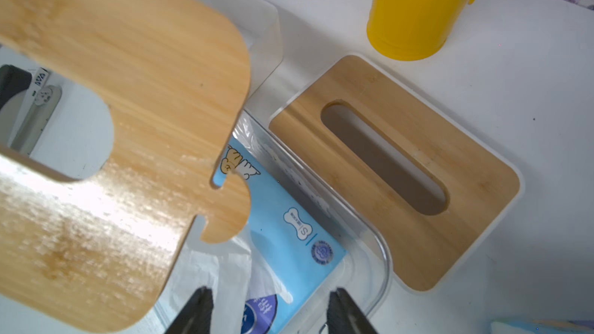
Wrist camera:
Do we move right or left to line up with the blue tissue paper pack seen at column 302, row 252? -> right
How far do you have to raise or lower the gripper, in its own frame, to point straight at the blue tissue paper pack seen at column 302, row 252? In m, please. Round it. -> down 0.05
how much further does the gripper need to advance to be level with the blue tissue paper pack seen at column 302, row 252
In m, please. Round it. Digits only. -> 0.07
